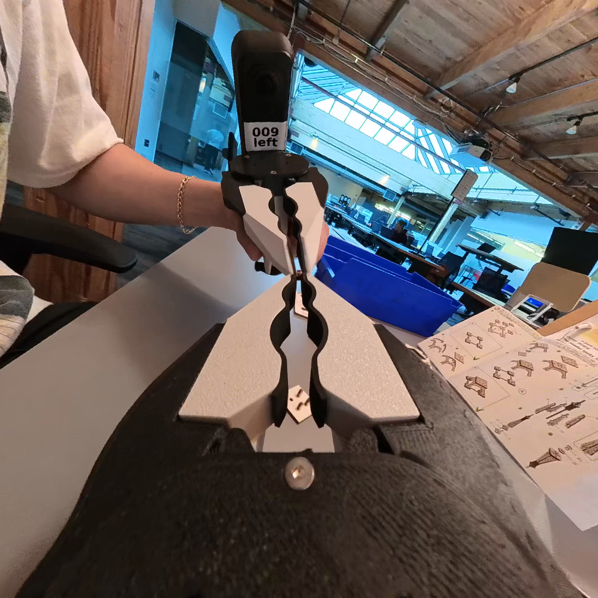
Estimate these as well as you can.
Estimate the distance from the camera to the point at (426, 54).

around 3.68 m

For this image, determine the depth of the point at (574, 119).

around 3.71 m

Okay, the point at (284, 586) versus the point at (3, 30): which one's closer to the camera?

the point at (284, 586)

